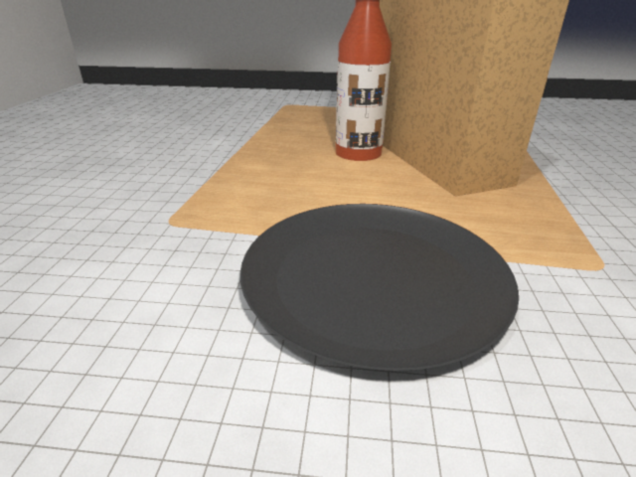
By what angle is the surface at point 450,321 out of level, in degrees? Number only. 0
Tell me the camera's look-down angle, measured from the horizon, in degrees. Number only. 32
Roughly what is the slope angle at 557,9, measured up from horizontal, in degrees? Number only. 90
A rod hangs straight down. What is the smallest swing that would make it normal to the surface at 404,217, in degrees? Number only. 27
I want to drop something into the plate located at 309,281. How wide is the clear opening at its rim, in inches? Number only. 7
